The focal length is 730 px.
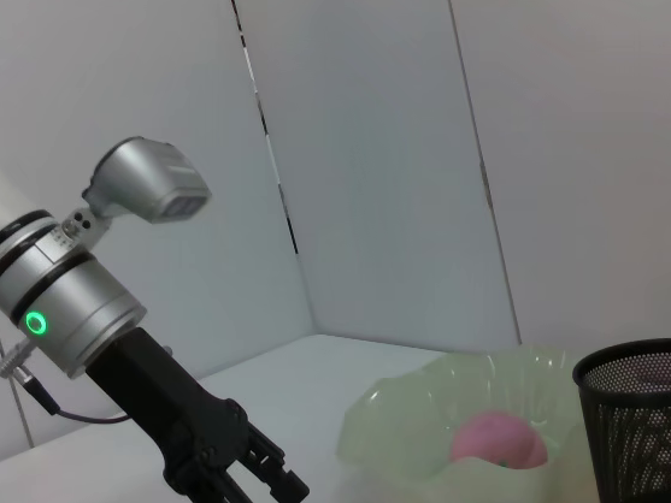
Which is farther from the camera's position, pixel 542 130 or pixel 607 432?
pixel 542 130

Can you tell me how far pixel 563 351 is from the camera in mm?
612

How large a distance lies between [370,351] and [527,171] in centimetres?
34.9

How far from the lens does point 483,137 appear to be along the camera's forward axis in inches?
27.45

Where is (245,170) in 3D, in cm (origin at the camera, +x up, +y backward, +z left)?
(11.3, -101.3, 12.5)

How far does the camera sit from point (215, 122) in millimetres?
990

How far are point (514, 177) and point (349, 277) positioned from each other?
33.1 cm

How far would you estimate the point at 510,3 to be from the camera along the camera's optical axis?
2.062 ft

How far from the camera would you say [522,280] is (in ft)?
2.336

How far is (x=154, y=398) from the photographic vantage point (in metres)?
0.421

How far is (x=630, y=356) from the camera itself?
0.433 metres

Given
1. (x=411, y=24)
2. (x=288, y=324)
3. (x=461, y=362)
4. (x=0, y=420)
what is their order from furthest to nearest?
1. (x=288, y=324)
2. (x=0, y=420)
3. (x=411, y=24)
4. (x=461, y=362)

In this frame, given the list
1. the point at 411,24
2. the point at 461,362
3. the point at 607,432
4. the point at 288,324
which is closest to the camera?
the point at 607,432

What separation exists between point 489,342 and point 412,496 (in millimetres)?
277

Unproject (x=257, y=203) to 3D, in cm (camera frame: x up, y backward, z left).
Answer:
(6.7, -102.4, 11.0)

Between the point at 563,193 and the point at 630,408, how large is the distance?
1.008 ft

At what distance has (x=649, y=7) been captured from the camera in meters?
0.530

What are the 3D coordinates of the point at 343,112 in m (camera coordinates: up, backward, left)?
(0.166, -0.867, -0.010)

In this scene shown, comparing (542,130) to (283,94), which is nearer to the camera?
(542,130)

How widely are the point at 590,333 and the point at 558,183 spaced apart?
14.1 centimetres

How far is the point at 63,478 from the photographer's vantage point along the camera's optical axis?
745mm

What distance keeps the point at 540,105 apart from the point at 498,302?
214 mm

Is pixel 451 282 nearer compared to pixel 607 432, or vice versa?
pixel 607 432
